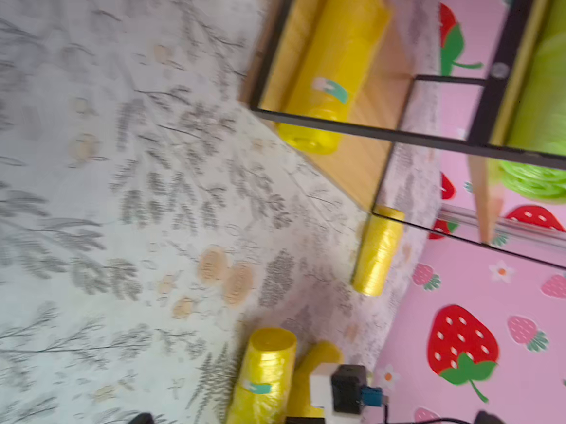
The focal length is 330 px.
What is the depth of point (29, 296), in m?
0.16
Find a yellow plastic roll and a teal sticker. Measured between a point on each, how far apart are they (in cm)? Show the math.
Yellow plastic roll: pixel (266, 373), depth: about 30.0 cm
Teal sticker: pixel (324, 86), depth: about 24.7 cm
Gap across the image: about 23.0 cm
Depth gap = 30.0 - 24.7 = 5.3 cm
Straight-line distance = sqrt(gap across the image^2 + depth gap^2) = sqrt(23.0^2 + 5.3^2) = 23.6 cm
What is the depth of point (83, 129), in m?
0.17
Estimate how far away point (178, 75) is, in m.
0.20
